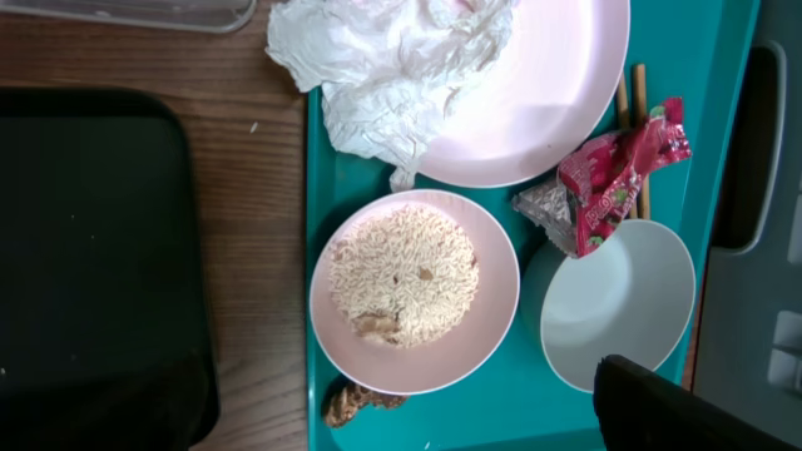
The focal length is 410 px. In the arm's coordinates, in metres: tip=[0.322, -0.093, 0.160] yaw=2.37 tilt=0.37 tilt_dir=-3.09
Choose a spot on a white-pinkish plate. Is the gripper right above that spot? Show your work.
White-pinkish plate: at (524, 119)
Where the gripper would land: (334, 237)
Error right in the image ≈ 0.123 m
Error up in the image ≈ 0.071 m
Image right, in the arm's axes = (cos(yaw), sin(yaw)) = (cos(2.37), sin(2.37)) = (-0.717, 0.697)
Image up, in the arm's axes = (-sin(yaw), cos(yaw)) = (-0.697, -0.717)
Move = error right · image right + error up · image up = 0.123 · (-0.717, 0.697) + 0.071 · (-0.697, -0.717) = (-0.138, 0.035) m
Target = tip + move = (0.322, -0.093) + (-0.138, 0.035) = (0.184, -0.058) m
Length of the move = √((-0.138)² + 0.035²) = 0.142 m
Lined up (within 0.02 m)? 0.142 ≥ 0.02, so no
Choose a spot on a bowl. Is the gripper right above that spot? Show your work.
Bowl: at (416, 370)
Where the gripper would land: (334, 237)
Error right in the image ≈ 0.046 m
Error up in the image ≈ -0.081 m
Image right, in the arm's axes = (cos(yaw), sin(yaw)) = (cos(2.37), sin(2.37)) = (-0.717, 0.697)
Image up, in the arm's axes = (-sin(yaw), cos(yaw)) = (-0.697, -0.717)
Move = error right · image right + error up · image up = 0.046 · (-0.717, 0.697) + (-0.081) · (-0.697, -0.717) = (0.023, 0.090) m
Target = tip + move = (0.322, -0.093) + (0.023, 0.090) = (0.345, -0.003) m
Length of the move = √(0.023² + 0.090²) = 0.093 m
Lined up (within 0.02 m)? 0.093 ≥ 0.02, so no
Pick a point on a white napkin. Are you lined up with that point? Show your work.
White napkin: at (396, 55)
Where the gripper would land: (334, 237)
Error right in the image ≈ 0.035 m
Error up in the image ≈ 0.103 m
Image right, in the arm's axes = (cos(yaw), sin(yaw)) = (cos(2.37), sin(2.37)) = (-0.717, 0.697)
Image up, in the arm's axes = (-sin(yaw), cos(yaw)) = (-0.697, -0.717)
Move = error right · image right + error up · image up = 0.035 · (-0.717, 0.697) + 0.103 · (-0.697, -0.717) = (-0.097, -0.049) m
Target = tip + move = (0.322, -0.093) + (-0.097, -0.049) = (0.225, -0.142) m
Length of the move = √((-0.097)² + (-0.049)²) = 0.109 m
Lined up (within 0.02 m)? 0.109 ≥ 0.02, so no
